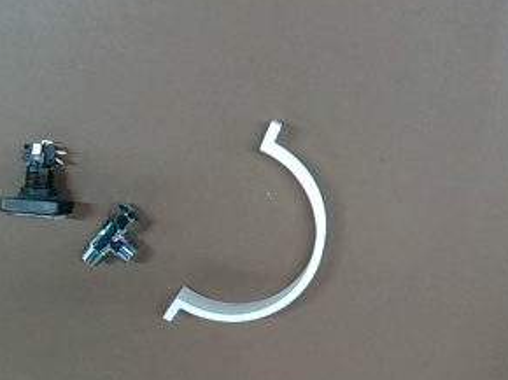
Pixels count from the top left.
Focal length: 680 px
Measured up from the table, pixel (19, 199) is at 22 millimeters.
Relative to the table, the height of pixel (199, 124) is 0 millimeters.
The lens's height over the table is 567 millimeters.
